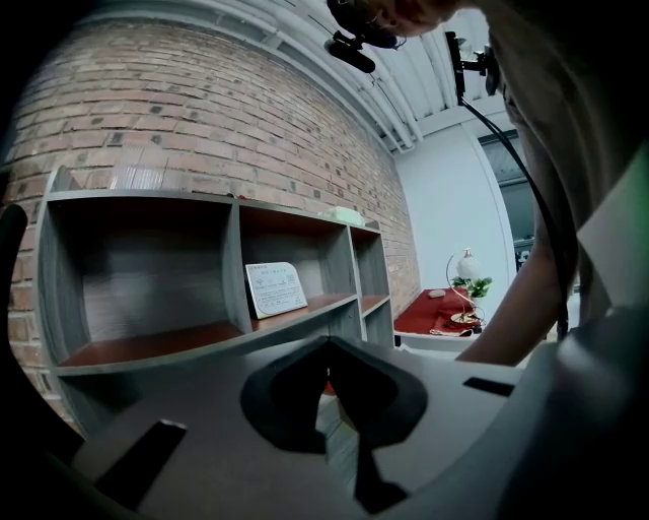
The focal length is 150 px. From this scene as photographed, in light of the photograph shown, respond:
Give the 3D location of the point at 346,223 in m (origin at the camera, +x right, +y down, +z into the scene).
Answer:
(0.060, -0.114, 0.439)

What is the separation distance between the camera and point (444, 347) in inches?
22.71

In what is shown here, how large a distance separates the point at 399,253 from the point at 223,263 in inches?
50.49

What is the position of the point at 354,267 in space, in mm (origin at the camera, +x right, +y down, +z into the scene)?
(83, 15, 437)

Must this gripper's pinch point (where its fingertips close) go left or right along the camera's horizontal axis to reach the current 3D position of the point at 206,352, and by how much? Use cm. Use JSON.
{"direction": "left", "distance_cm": 17.1}

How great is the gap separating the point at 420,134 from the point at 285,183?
1992 mm

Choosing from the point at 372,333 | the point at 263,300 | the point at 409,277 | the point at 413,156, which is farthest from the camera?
the point at 413,156

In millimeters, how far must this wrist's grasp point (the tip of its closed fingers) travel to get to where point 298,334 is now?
368

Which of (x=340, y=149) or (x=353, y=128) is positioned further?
(x=353, y=128)

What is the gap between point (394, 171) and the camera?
5.793ft

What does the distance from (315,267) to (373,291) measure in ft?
1.04

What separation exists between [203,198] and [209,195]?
11 mm

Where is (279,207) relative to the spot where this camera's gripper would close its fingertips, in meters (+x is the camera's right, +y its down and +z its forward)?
(-0.097, -0.159, 0.167)

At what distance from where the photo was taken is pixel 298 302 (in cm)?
34.5

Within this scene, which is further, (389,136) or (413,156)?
(413,156)

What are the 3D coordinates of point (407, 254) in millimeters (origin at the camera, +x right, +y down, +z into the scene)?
(826, -84, 1444)

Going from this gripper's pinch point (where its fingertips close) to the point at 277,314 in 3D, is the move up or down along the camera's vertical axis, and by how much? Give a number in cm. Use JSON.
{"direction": "down", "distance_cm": 5.5}

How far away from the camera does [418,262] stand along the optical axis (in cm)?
180.7

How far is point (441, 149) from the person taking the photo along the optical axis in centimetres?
147.7

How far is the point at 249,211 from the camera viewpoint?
25.3cm

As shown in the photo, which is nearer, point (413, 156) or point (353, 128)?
point (353, 128)

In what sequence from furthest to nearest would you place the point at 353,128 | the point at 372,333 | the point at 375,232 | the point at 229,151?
the point at 353,128 > the point at 372,333 > the point at 375,232 > the point at 229,151

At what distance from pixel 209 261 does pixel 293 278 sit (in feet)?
0.65

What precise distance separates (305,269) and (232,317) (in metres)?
0.27

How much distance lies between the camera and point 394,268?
1.11 metres

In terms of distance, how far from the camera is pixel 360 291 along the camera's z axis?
0.71m

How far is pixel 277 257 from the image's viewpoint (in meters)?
0.42
